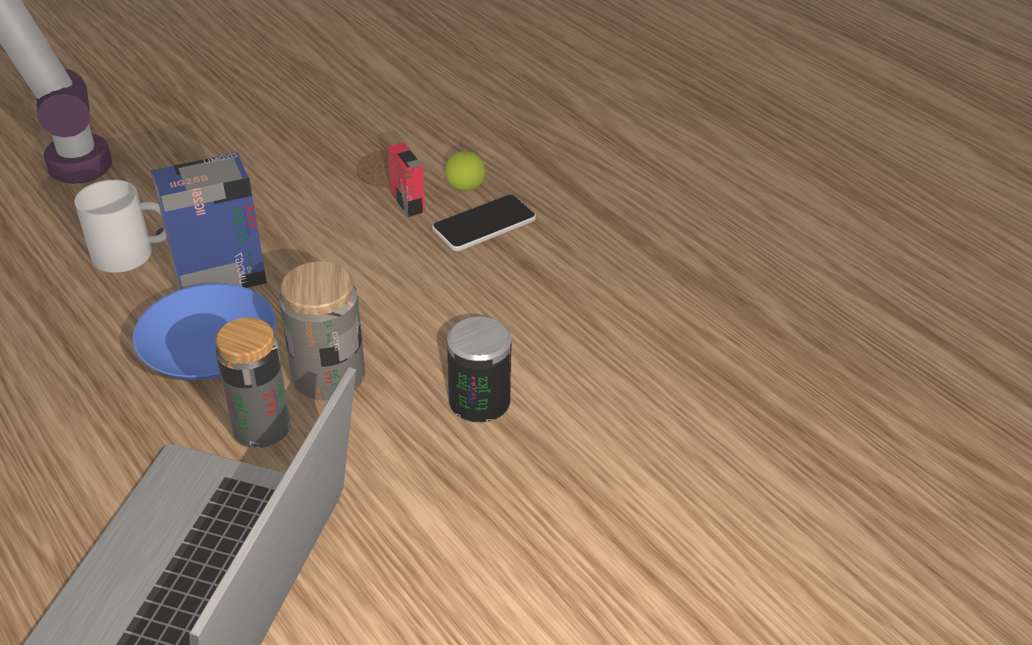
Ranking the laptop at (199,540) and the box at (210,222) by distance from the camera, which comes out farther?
Probably the box.
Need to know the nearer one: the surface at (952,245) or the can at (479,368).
The can at (479,368) is in front.
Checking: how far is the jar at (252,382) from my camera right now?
Maybe 125 cm.
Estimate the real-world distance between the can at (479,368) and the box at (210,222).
Just about 42 cm.
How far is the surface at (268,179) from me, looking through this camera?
173 cm or so.
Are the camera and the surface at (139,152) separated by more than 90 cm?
yes
